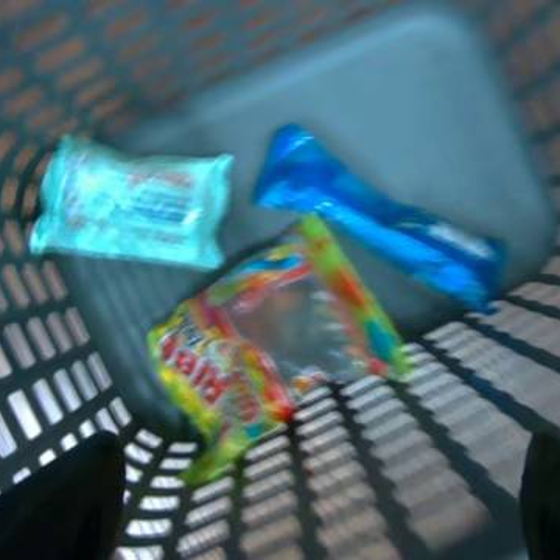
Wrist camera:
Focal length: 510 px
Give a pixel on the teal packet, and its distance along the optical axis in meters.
x=129, y=198, 0.345 m
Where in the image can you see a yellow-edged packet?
x=268, y=336
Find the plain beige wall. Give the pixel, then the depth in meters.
No plain beige wall in view, so I can't say.
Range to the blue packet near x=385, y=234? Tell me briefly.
It's roughly 0.359 m from the lens.
